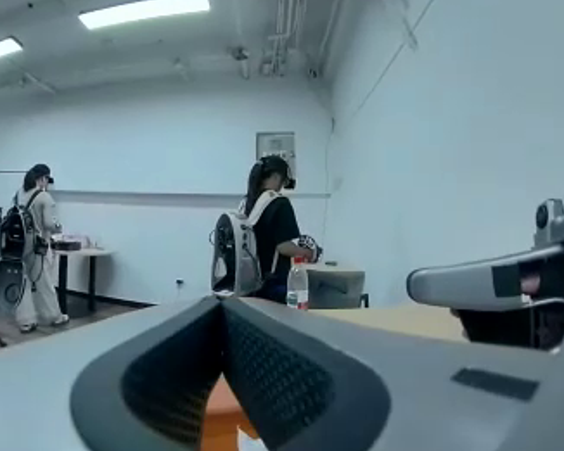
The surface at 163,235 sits 10.0 feet from the camera.
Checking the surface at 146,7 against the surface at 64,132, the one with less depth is the surface at 146,7.
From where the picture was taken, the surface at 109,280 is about 9.8 feet away.
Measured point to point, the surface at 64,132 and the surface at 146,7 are 8.2 feet apart.
